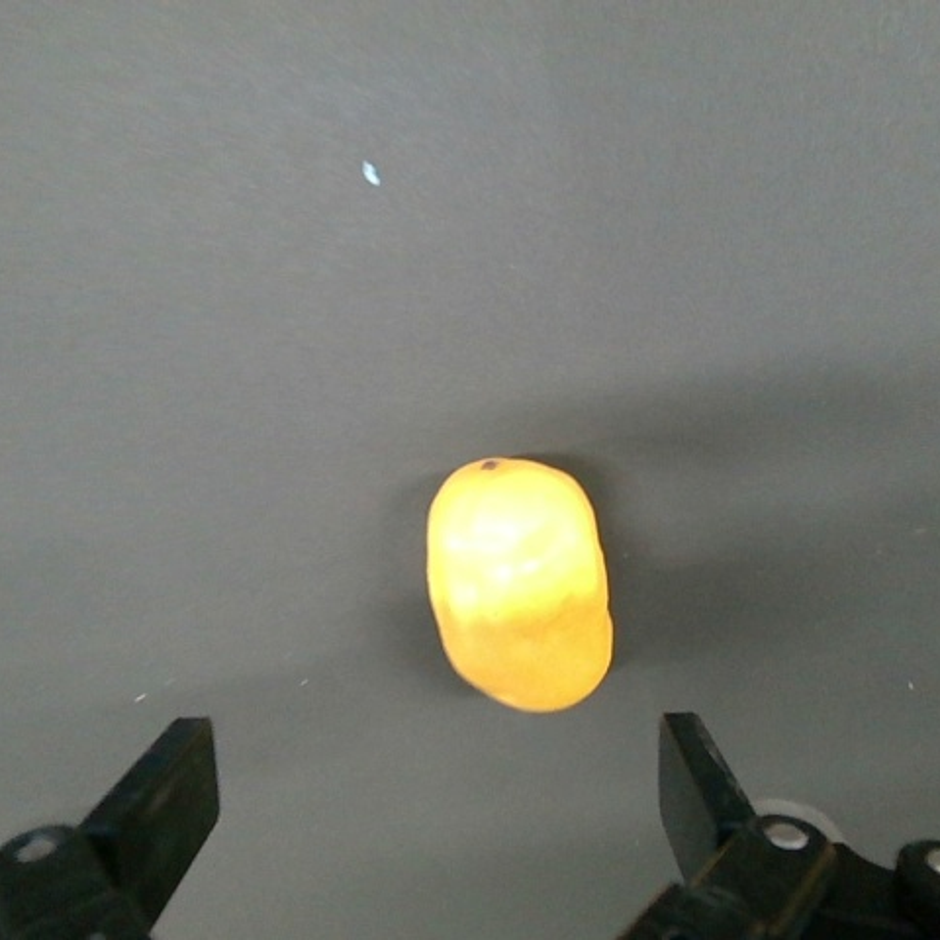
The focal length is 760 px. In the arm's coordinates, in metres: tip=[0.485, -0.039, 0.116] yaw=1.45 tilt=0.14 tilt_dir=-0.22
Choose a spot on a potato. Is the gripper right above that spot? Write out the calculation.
Potato: at (517, 582)
Where the gripper would land: (458, 618)
Error right in the image ~ 0.020 m
Error up in the image ~ 0.013 m
Image right, in the arm's axes = (cos(yaw), sin(yaw)) = (cos(1.45), sin(1.45)) = (0.121, 0.993)
Image up, in the arm's axes = (-sin(yaw), cos(yaw)) = (-0.993, 0.121)
Move = error right * image right + error up * image up = 0.020 * (0.121, 0.993) + 0.013 * (-0.993, 0.121) = (-0.010, 0.021) m
Target = tip + move = (0.485, -0.039) + (-0.010, 0.021) = (0.475, -0.018) m
Length of the move = sqrt((-0.010)**2 + 0.021**2) = 0.023 m
Lined up (within 0.02 m)? 0.023 >= 0.02, so no
